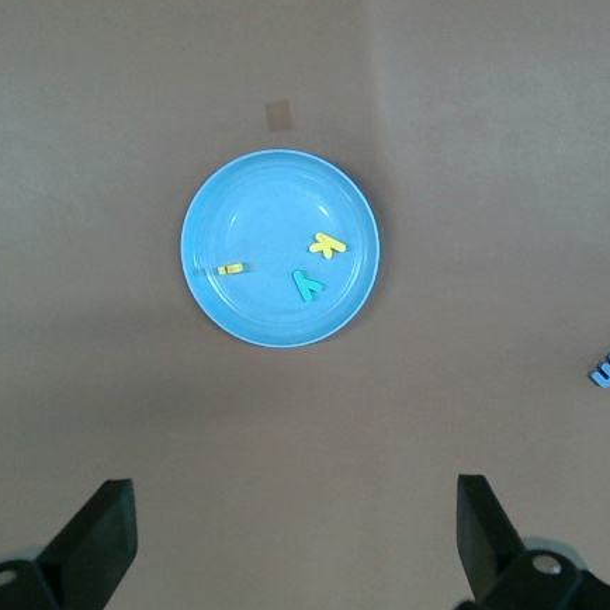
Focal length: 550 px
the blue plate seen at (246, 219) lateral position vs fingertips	Left 78 millimeters
